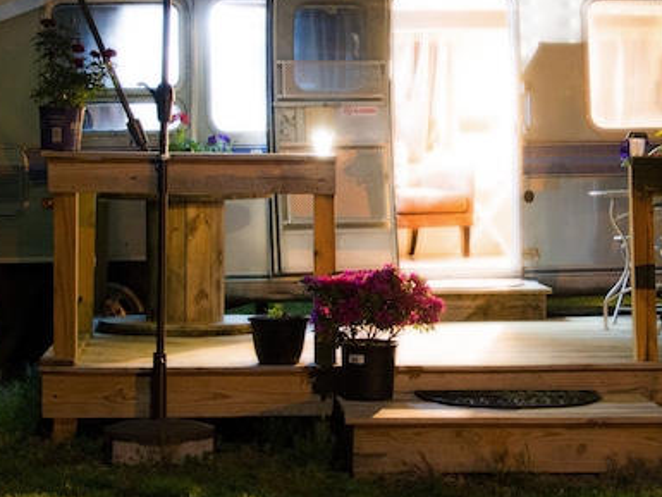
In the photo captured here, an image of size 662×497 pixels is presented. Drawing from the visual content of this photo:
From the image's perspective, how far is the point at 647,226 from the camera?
6.86 meters

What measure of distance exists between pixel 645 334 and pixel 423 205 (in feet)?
10.3

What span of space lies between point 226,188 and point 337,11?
8.28ft

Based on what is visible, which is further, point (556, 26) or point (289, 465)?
point (556, 26)

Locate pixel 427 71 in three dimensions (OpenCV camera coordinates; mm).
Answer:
(718, -1321, 11775)

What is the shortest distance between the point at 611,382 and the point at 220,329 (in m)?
2.14

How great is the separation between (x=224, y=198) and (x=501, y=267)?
2.00 metres

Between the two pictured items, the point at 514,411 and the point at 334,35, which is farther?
the point at 334,35

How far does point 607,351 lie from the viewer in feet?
24.1

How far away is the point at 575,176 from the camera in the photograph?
9.32 meters

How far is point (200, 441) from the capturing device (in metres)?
6.47

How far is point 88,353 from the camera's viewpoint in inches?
289

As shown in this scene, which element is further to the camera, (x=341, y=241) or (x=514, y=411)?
(x=341, y=241)

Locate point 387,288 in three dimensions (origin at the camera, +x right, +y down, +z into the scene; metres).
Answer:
(0.23, 0.16, 6.43)

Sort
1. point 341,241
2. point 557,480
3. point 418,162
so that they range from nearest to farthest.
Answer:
point 557,480
point 341,241
point 418,162

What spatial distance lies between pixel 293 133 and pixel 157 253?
8.94 feet

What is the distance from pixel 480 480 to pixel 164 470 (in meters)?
1.23

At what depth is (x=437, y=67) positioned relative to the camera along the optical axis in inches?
464

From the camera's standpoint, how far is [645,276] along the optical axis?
267 inches

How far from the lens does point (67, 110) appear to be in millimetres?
7527

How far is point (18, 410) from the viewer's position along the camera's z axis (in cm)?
755

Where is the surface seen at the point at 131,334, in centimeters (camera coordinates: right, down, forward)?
(-100, 43, 805)

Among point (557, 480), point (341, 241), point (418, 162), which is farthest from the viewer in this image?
point (418, 162)
